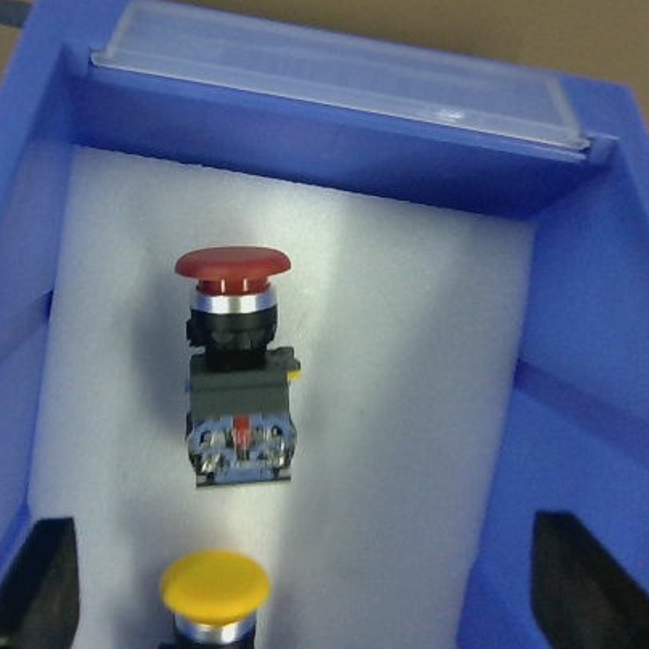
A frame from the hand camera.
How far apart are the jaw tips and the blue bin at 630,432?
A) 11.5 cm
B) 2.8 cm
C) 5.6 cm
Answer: A
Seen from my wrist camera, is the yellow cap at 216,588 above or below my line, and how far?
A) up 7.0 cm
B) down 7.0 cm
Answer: B
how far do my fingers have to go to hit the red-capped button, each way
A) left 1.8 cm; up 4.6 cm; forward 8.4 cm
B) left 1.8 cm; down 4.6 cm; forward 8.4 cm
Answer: A
